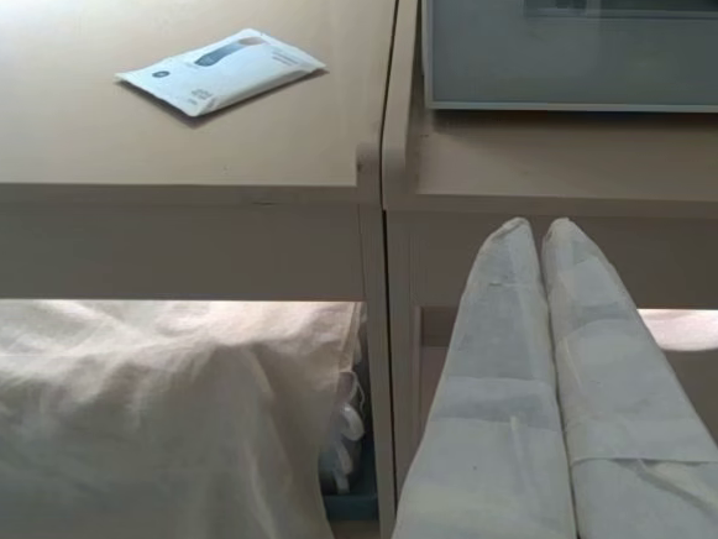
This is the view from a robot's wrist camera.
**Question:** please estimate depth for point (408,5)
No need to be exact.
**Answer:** roughly 67 centimetres

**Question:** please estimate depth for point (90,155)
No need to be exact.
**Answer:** roughly 56 centimetres

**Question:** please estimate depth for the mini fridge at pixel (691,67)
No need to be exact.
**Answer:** roughly 53 centimetres

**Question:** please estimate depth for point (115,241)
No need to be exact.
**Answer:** roughly 56 centimetres

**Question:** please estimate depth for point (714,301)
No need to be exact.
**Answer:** roughly 56 centimetres

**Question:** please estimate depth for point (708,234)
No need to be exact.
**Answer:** roughly 51 centimetres

